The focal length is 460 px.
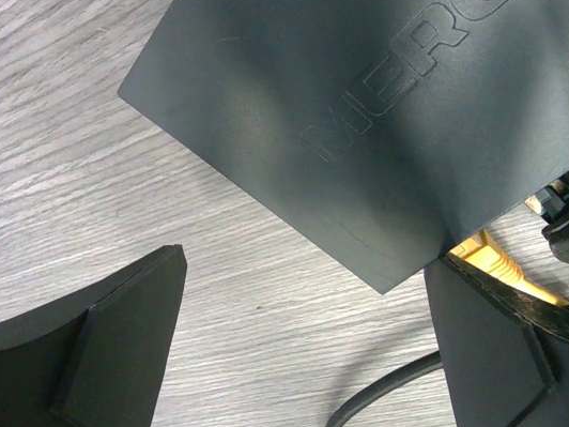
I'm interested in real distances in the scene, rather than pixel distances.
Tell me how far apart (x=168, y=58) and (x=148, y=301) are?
6.2 centimetres

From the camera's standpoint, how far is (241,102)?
118mm

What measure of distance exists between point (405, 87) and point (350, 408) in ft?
0.549

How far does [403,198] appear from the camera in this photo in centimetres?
12.5

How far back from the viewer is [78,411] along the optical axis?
0.085m

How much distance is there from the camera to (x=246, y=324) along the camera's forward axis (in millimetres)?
210

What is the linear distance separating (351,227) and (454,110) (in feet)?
0.148

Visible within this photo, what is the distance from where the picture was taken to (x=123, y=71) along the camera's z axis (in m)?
0.147

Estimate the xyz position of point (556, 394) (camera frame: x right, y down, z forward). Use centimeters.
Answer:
(4.2, 2.8, 6.9)

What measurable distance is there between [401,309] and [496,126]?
9.9cm

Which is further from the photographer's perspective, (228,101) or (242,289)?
(242,289)

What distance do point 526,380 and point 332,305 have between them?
0.381 ft

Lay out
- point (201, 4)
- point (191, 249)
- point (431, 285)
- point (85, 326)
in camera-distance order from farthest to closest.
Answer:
point (191, 249) → point (431, 285) → point (201, 4) → point (85, 326)

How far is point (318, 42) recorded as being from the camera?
10.5 cm

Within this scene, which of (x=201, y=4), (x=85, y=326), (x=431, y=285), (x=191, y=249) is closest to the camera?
(x=85, y=326)

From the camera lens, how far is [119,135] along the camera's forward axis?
0.162 metres

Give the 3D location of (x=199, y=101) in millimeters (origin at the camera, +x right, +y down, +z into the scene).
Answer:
(-22, -30, 122)

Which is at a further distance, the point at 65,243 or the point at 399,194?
the point at 65,243

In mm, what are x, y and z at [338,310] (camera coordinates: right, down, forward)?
(23, 41, 194)

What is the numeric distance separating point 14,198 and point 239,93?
0.122 metres

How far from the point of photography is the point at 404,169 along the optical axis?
0.120 metres

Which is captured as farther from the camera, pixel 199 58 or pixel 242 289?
pixel 242 289

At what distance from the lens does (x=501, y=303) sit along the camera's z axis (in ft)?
0.302
